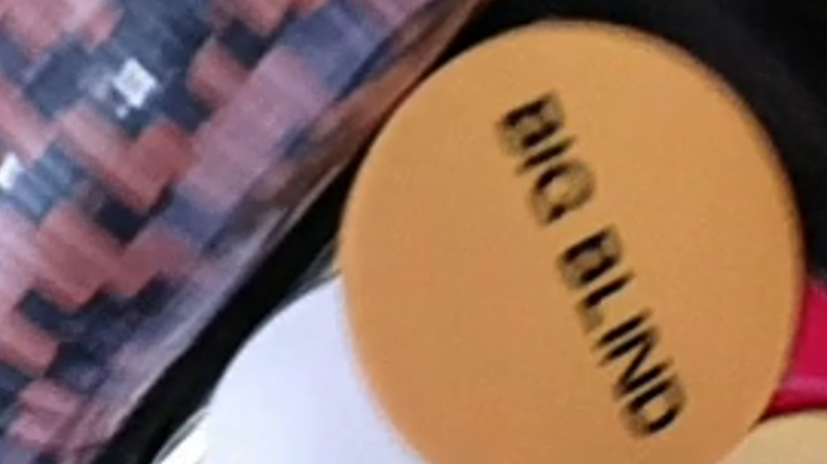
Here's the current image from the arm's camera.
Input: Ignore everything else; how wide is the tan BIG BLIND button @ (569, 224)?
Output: 46 mm.
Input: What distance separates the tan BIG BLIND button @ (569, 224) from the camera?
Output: 98 mm.
